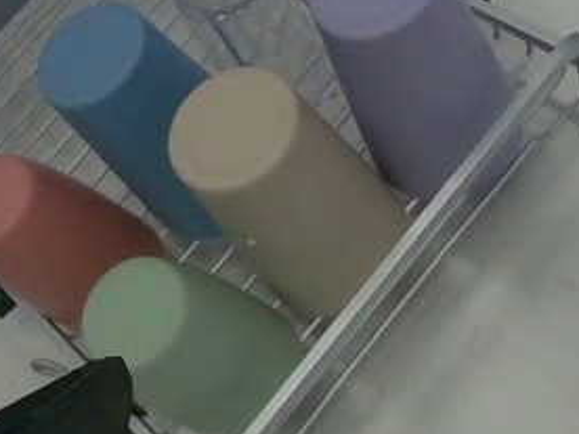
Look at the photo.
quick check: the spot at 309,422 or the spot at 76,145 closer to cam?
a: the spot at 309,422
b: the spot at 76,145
a

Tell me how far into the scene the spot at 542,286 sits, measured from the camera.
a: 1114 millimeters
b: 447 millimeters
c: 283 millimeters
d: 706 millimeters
b

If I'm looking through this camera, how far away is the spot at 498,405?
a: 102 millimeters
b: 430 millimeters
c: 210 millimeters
b

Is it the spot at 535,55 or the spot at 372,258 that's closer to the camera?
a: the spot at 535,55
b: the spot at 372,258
b

